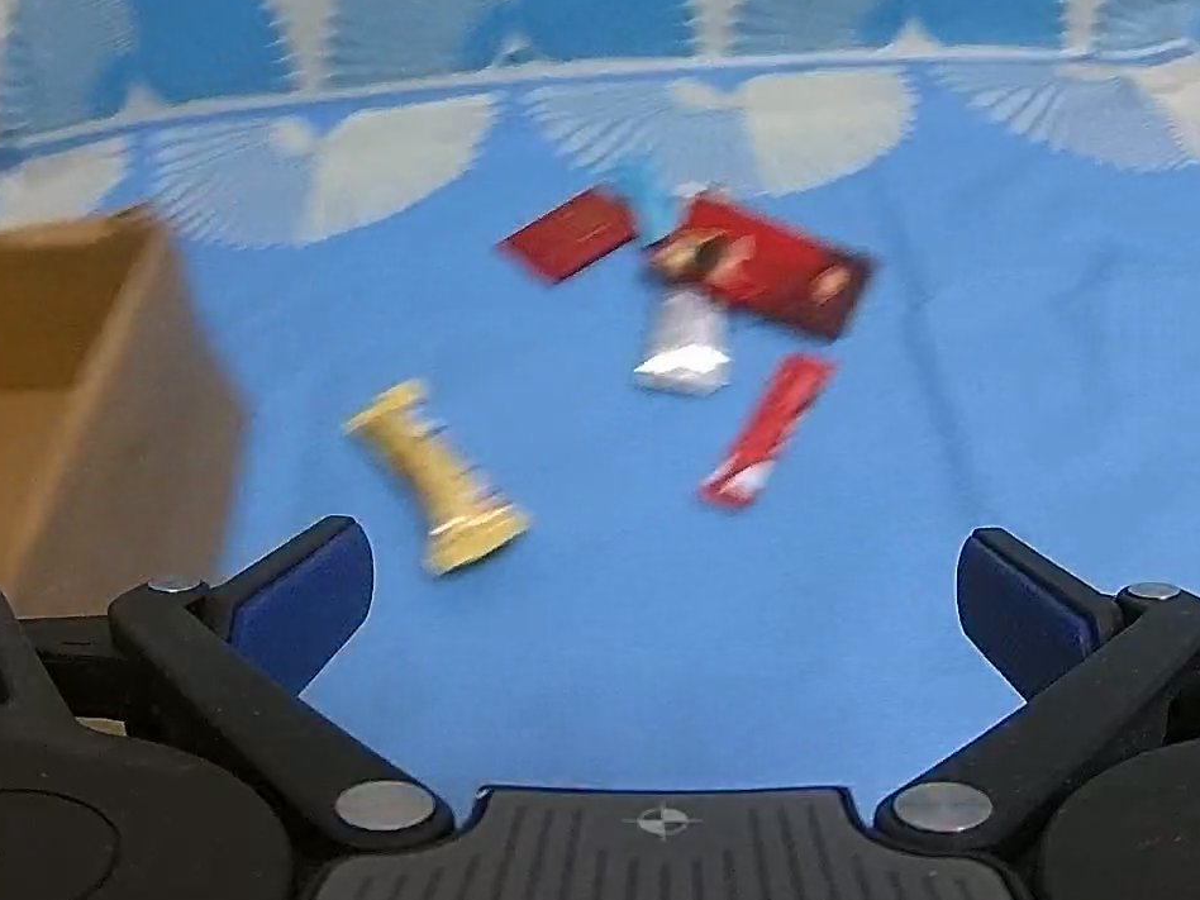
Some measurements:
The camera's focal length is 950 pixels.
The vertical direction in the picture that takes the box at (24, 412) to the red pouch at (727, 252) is up.
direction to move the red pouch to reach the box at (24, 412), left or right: left
